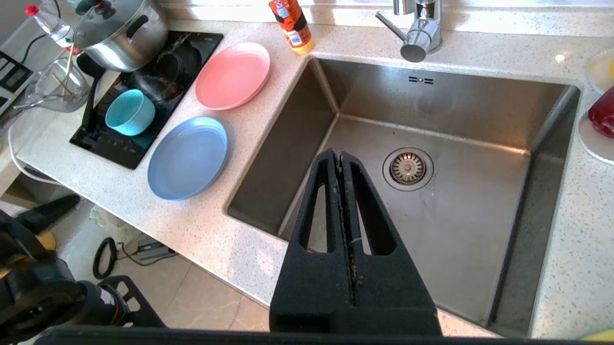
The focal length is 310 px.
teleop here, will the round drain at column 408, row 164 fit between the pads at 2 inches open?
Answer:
No
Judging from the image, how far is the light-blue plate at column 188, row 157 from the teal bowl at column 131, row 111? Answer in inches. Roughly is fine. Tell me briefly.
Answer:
Around 9 inches.
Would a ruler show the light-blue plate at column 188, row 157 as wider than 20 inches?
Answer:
No
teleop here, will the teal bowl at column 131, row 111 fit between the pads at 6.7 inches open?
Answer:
Yes
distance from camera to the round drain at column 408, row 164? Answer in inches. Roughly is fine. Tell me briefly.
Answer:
28 inches or so.
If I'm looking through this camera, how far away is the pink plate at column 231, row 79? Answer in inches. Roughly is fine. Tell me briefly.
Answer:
29 inches.
